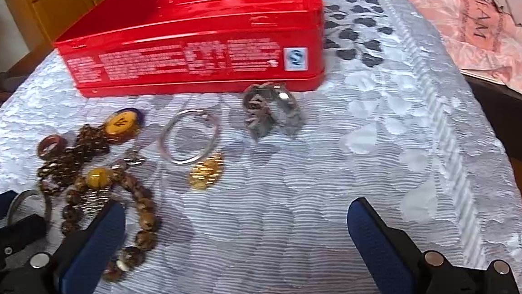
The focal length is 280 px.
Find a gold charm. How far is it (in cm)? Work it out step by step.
Pixel: (207, 171)
Edge pixels: (188, 183), (223, 164)
Size in the image = sqrt((223 - 188)**2 + (183 - 164)**2) = 40 px
Real size ~ 2.5 cm
Distance = focal length * real size / size in the image = 280 * 2.5 / 40 = 17.5 cm
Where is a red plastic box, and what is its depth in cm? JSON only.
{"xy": [224, 24], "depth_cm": 18.6}
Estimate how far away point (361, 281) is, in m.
0.110
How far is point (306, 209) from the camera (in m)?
0.146
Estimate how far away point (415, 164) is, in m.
0.150
